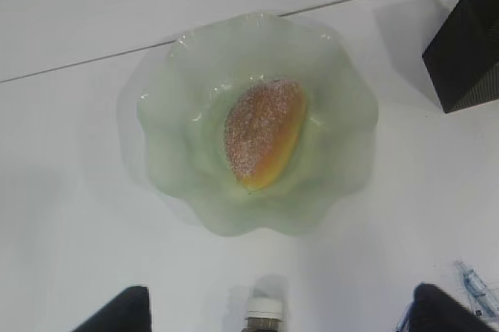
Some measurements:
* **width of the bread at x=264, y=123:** 6.8 cm
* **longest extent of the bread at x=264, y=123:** 10.3 cm
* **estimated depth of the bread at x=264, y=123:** 41.3 cm
